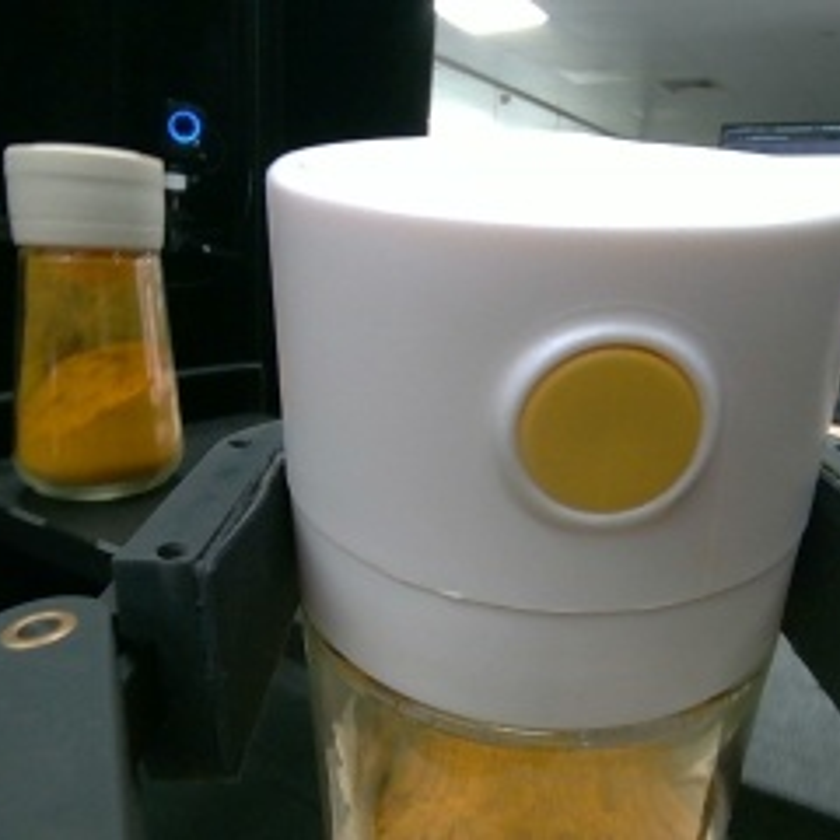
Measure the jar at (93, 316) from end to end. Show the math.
Actual size ≈ 12.4 cm
Opposite edges: (87, 149), (100, 499)
Size in pixels = √((100 - 87)² + (499 - 149)²) = 350 px
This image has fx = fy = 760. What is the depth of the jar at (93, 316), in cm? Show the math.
Depth = focal length × actual size / size in pixels = 760 × 12.4 / 350 = 26.9 cm
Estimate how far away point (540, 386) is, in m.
0.060
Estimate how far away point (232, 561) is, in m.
0.074
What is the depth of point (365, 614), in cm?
7.5
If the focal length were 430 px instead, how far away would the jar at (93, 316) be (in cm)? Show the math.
Depth = focal length × actual size / size in pixels = 430 × 12.4 / 350 = 15.2 cm
